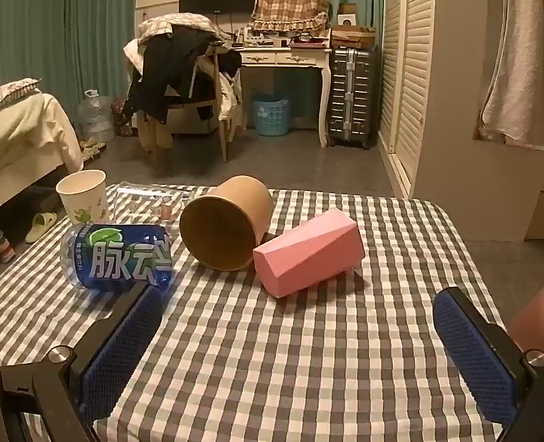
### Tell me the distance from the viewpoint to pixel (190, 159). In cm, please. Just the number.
206.1

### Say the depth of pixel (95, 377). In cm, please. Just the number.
6.5

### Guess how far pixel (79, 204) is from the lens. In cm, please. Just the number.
34.8

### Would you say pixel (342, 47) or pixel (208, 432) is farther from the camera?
pixel (342, 47)

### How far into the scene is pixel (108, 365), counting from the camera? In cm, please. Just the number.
7.2

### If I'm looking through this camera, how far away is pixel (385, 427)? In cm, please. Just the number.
18.2

